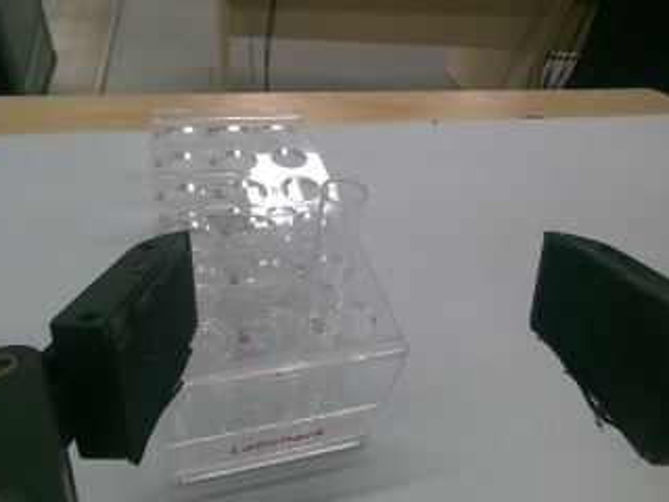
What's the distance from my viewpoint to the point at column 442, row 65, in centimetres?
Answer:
Around 232.1 cm.
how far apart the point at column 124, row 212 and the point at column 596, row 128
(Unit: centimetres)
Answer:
Around 44.2 cm.
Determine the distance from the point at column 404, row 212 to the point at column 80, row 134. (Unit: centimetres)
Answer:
Around 24.3 cm.
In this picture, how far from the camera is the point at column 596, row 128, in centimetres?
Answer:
Around 45.7 cm.
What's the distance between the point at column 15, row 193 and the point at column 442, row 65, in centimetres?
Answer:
Around 236.2 cm.
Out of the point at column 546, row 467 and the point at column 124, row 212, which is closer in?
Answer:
The point at column 546, row 467.
